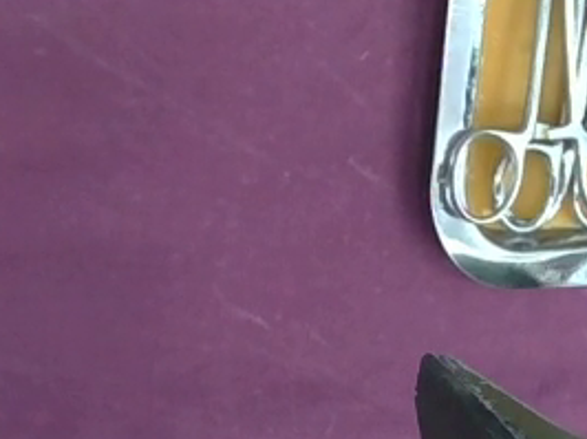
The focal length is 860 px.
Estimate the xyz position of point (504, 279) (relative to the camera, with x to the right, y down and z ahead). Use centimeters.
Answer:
(6.5, 1.8, 26.9)

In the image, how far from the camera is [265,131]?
0.794 ft

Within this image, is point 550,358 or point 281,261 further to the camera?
point 550,358

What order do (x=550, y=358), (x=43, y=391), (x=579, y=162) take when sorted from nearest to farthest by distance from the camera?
(x=43, y=391) < (x=579, y=162) < (x=550, y=358)

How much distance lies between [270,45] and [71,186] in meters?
0.066

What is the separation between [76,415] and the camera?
9.44 inches

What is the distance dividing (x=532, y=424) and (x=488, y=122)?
15.9 cm

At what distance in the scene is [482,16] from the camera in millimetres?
247

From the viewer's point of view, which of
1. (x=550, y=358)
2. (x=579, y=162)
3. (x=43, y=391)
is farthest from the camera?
(x=550, y=358)

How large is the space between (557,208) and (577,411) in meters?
0.081

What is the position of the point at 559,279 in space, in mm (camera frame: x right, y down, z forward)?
(84, 19, 277)

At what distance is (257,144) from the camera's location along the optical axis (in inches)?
9.53

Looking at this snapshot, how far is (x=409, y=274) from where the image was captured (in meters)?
0.269

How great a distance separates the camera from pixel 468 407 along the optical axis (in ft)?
0.388

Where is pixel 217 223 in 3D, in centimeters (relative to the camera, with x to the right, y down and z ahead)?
(-2.2, 0.1, 24.3)

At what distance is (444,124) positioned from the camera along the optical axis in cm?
25.0

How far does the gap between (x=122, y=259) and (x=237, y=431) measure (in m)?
0.066

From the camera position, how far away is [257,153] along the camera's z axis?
0.796ft

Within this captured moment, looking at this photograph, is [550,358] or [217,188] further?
[550,358]

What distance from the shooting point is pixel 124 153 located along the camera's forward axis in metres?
0.229

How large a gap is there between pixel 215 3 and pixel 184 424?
12.1cm

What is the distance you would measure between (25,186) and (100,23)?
0.153 ft
